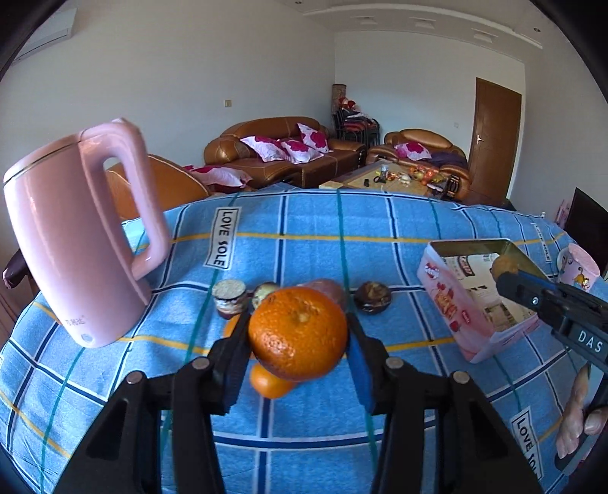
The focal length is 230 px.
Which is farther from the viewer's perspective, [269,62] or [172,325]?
[269,62]

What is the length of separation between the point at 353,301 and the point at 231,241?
0.555 ft

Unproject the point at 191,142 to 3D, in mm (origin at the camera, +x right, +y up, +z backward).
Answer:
(-1074, 1197, -1973)

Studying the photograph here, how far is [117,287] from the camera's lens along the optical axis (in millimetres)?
191

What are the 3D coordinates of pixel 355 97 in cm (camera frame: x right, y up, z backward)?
(106.3, 299.4, -342.8)

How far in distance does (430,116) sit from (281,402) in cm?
440.2

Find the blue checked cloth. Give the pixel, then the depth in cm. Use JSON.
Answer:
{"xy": [304, 243], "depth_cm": 29.7}

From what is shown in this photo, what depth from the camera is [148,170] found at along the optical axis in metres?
0.171

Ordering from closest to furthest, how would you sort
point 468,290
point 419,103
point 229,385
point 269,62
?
1. point 229,385
2. point 468,290
3. point 269,62
4. point 419,103

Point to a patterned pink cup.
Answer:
(578, 266)

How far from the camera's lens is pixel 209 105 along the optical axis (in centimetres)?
193.2

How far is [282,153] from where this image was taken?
205.4 centimetres

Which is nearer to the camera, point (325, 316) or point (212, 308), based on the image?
point (325, 316)

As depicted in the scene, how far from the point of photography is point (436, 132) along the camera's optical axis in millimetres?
3005

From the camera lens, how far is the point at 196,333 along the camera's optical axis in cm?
20.6

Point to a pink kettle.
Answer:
(72, 243)

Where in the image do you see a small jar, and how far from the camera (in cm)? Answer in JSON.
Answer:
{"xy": [229, 298], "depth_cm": 21.1}

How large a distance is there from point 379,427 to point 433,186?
190.6 cm

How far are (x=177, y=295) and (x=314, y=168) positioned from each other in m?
2.166

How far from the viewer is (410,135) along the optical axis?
9.872ft

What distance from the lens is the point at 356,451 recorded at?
0.394 feet
